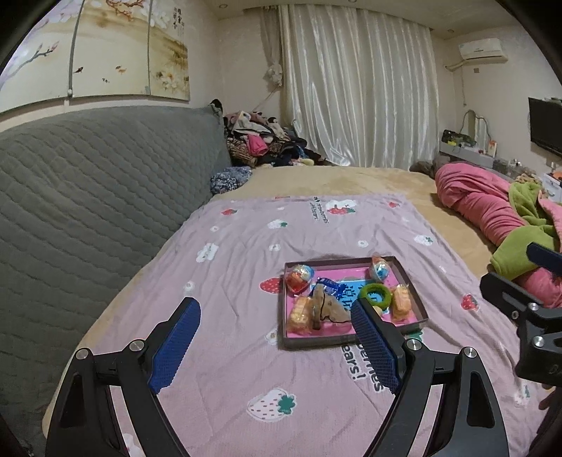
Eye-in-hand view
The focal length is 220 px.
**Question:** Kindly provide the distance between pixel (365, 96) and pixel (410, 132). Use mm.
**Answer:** Around 797 millimetres.

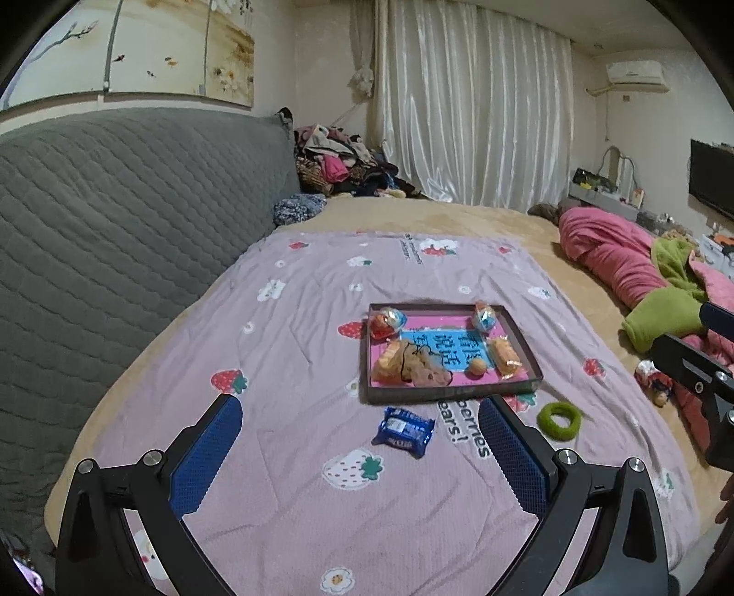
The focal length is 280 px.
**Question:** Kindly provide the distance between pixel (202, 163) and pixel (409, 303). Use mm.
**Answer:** Around 776 millimetres.

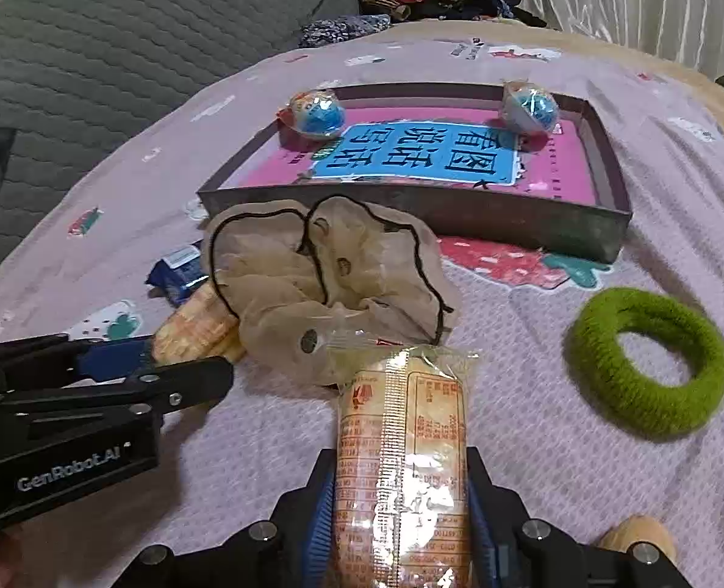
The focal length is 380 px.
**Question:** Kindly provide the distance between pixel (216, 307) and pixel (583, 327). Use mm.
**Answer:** Around 162 millimetres.

